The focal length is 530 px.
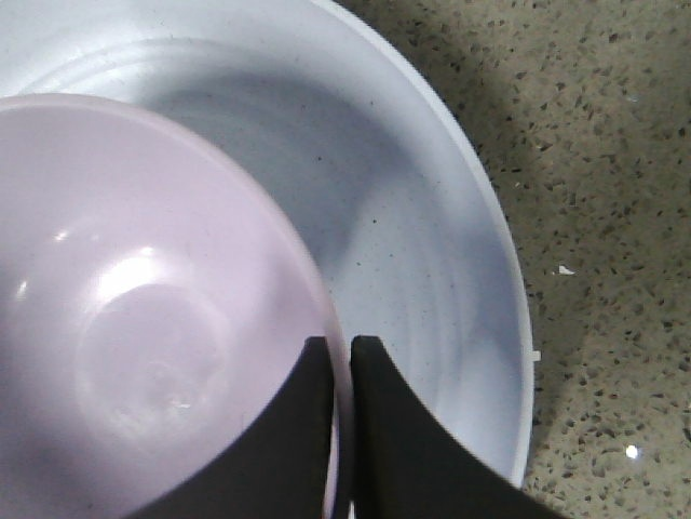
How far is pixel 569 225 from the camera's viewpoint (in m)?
0.149

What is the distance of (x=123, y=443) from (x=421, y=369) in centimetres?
8.8

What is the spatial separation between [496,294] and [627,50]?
0.082m

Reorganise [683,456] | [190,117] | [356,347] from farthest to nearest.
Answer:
[190,117], [683,456], [356,347]

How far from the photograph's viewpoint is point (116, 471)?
0.151 meters

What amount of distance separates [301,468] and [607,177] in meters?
0.120

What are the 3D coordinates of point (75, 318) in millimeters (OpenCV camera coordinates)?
(-79, 23, 158)

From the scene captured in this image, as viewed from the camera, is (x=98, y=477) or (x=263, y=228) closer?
(x=263, y=228)

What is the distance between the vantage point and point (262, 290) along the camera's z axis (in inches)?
5.52

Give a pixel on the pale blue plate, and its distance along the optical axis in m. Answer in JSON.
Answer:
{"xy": [432, 249], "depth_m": 0.139}

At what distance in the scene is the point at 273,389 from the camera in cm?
14.0

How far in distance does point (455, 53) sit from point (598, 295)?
80mm

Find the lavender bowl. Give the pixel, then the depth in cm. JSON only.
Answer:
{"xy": [141, 314], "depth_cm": 15.6}

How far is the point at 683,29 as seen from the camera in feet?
0.482

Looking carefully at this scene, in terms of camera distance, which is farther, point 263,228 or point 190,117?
point 190,117

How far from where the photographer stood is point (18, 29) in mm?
168

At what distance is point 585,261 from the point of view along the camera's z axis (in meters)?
0.147

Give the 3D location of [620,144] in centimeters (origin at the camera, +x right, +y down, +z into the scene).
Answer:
(7.5, -2.7, 14.8)

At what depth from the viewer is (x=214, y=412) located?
0.493 feet
